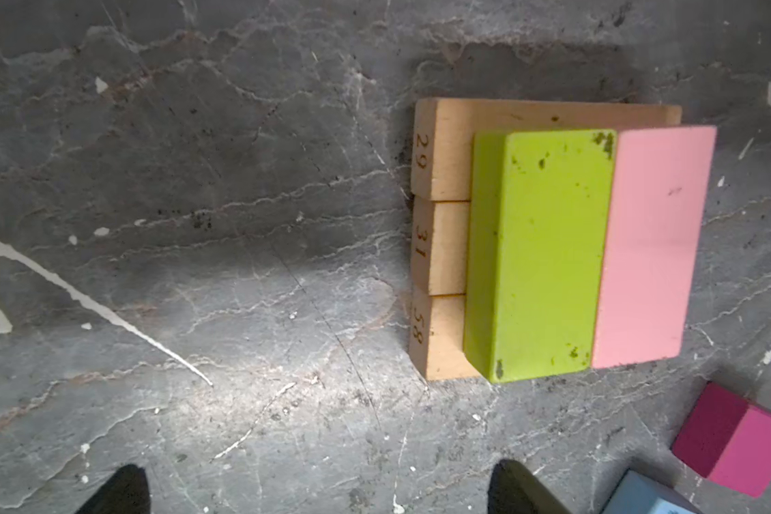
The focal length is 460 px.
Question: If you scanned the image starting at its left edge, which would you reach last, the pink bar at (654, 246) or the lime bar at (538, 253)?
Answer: the pink bar

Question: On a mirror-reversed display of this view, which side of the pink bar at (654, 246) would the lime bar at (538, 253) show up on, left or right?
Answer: right

